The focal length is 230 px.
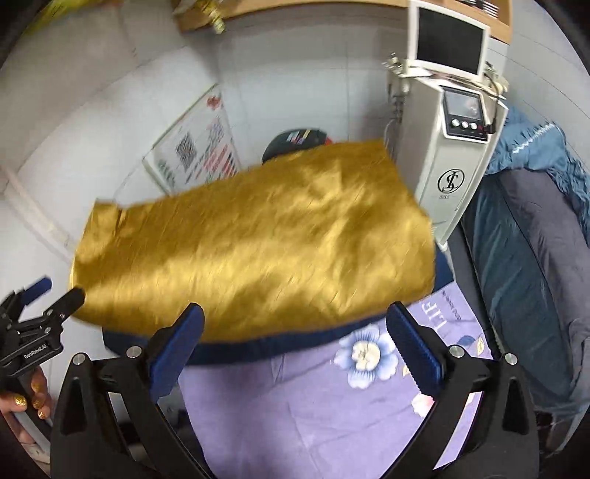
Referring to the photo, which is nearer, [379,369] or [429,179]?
[379,369]

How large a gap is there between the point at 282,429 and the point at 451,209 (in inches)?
45.37

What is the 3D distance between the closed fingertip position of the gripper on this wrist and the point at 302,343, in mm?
160

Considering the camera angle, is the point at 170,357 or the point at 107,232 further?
the point at 107,232

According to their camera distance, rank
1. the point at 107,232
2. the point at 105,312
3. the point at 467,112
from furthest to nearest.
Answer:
the point at 467,112, the point at 107,232, the point at 105,312

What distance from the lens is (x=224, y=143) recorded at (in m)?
1.14

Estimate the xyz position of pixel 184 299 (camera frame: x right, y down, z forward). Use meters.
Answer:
(-0.120, 0.065, 0.221)

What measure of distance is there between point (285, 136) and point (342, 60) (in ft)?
1.79

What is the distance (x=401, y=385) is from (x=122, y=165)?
3.148ft

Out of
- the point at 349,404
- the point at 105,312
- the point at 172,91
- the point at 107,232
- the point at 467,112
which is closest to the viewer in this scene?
the point at 105,312

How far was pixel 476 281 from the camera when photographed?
3.493ft

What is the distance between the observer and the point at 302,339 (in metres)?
0.26

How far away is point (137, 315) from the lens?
216 mm

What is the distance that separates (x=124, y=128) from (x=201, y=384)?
78.1 centimetres

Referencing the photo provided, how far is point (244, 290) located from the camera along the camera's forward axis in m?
0.22

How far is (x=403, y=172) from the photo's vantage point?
36.20 inches

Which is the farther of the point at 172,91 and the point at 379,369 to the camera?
the point at 172,91

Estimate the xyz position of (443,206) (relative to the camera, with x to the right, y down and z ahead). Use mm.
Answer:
(725, -163, 928)

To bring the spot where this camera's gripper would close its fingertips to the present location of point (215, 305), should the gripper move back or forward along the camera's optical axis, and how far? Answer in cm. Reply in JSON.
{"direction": "forward", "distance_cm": 9.3}

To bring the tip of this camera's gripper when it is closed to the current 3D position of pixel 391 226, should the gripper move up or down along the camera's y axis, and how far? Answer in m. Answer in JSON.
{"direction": "up", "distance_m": 0.051}

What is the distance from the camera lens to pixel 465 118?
1.770ft

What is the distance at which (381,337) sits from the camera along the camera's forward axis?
43.0 centimetres

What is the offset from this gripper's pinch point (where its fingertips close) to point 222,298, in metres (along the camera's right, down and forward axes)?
(-0.076, 0.025, 0.093)

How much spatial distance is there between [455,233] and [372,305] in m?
1.48

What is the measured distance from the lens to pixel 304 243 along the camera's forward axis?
0.24 meters

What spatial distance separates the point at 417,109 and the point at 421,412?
2.958 feet

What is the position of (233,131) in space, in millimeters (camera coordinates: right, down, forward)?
(-399, -708, 1323)
